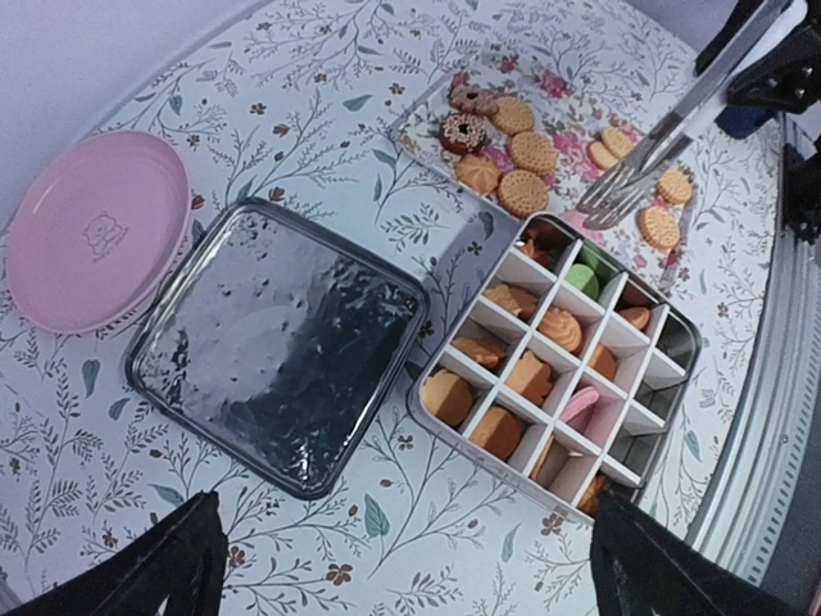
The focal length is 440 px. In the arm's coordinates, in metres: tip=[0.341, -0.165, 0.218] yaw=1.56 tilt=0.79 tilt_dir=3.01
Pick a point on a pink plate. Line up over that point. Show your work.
Pink plate: at (100, 221)
Spot straight below the gripper: (371, 474)
Gap right in the picture ≈ -0.253 m
Gap up in the picture ≈ 0.195 m
Picture right, in the arm's axes = (cos(yaw), sin(yaw)) = (cos(1.56), sin(1.56)) = (0.011, 1.000)
Picture up, in the arm's axes = (-sin(yaw), cos(yaw)) = (-1.000, 0.011)
Move = gap right × picture right + gap up × picture up = -0.253 × (0.011, 1.000) + 0.195 × (-1.000, 0.011) = (-0.198, -0.251) m
Target = tip + move = (0.341, -0.165) + (-0.198, -0.251) = (0.143, -0.416) m
Length of the move = √((-0.198)² + (-0.251)²) = 0.320 m
Lined up before the move (within 0.02 m)? 0.320 ≥ 0.02, so no
